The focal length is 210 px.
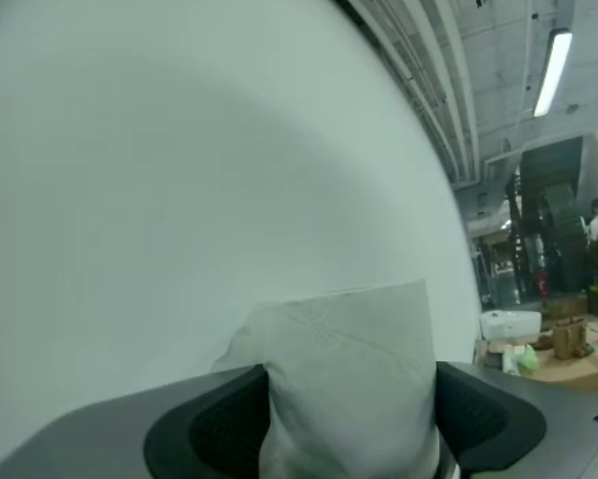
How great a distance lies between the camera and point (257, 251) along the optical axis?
0.161 metres

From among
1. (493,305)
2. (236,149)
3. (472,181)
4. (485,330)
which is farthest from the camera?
(472,181)

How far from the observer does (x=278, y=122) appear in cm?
22.9

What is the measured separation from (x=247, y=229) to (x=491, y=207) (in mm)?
6728

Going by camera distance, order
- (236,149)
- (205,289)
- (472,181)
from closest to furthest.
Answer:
(205,289) → (236,149) → (472,181)

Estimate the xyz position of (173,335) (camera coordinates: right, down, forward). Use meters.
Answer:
(-0.072, 0.050, 0.103)

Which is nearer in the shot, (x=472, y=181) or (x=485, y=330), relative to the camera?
(x=485, y=330)

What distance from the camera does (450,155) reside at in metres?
2.194

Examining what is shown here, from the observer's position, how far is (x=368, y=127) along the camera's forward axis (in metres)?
0.468

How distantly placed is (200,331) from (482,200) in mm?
6273

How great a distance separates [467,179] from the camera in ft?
9.578

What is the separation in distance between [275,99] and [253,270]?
211mm

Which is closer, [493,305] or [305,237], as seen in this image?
[305,237]

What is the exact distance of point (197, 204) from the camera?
0.462 ft

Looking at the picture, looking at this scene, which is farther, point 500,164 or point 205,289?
point 500,164

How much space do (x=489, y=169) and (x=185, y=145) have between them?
4385 millimetres

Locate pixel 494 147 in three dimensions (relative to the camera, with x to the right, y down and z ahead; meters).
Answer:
(2.843, -1.582, 2.185)

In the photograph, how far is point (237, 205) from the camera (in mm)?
162

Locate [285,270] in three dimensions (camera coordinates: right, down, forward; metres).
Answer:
(-0.012, 0.025, 0.172)

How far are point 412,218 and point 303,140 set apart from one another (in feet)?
1.315

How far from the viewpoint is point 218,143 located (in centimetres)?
16.7

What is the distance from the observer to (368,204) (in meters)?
0.329

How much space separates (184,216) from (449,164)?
3464 mm
